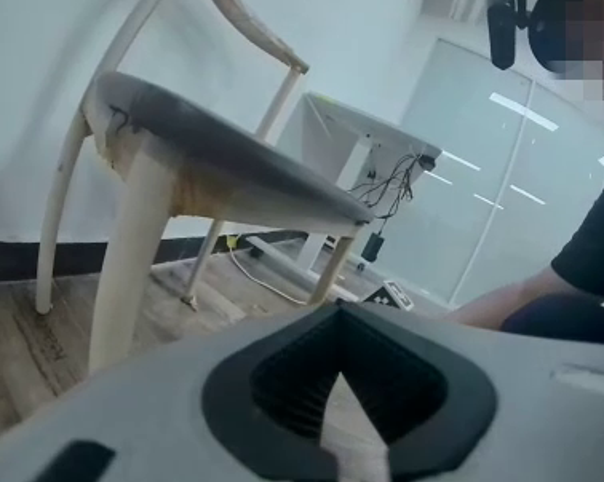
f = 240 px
**Question:** Which of the spot at (222,262) or the spot at (389,125) is the shorter distance from the camera?
**Answer:** spot at (389,125)

**Question:** What's the camera's distance to the spot at (312,10)? (in millimetres) No need to be exact. Digits only.
**Answer:** 589

**Question:** In terms of distance to the camera, which is greater: the spot at (160,40) or the spot at (405,72)?
**Answer:** spot at (405,72)

**Question:** More than 700 millimetres between the camera and the spot at (237,8)? Return a boolean.
**Answer:** False

**Question:** How far from the spot at (516,109) is the spot at (222,262)? (in millimetres) No need to be exact. Digits only.
**Answer:** 2685

**Question:** What depth would a depth sensor at the camera report for the spot at (516,109)? (in millimetres) No need to be exact. Digits only.
**Answer:** 1511

